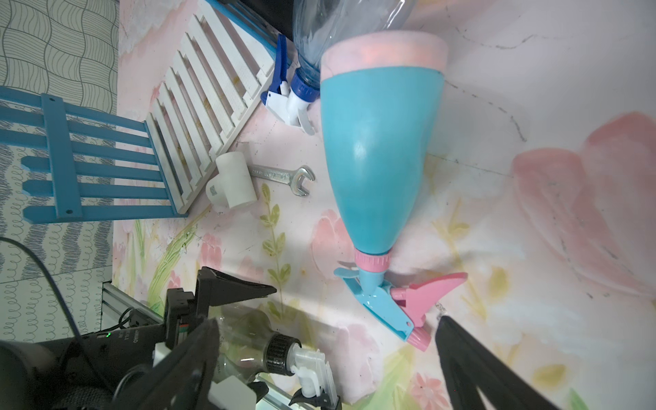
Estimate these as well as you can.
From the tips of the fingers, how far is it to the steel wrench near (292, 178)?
That's about 188 mm.
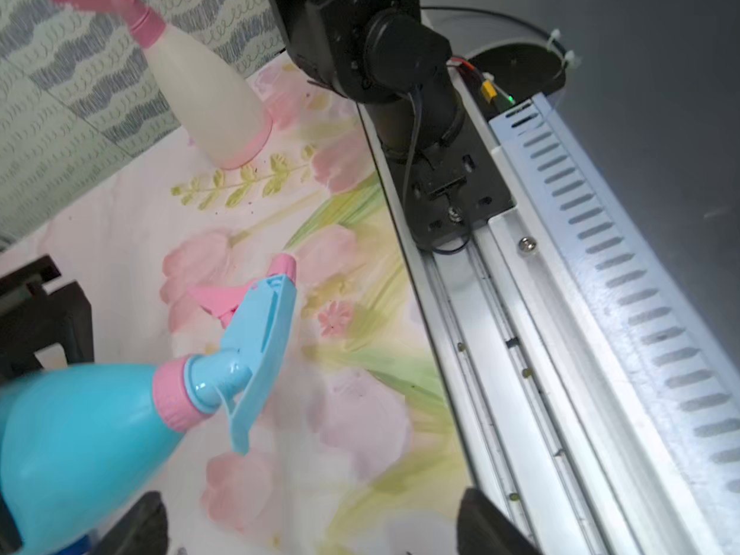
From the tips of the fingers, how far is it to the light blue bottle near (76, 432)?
That's about 139 mm.
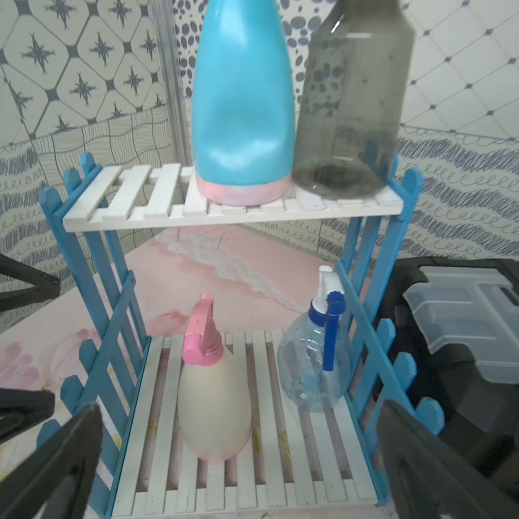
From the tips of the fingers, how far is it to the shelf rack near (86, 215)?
That's about 196 mm.
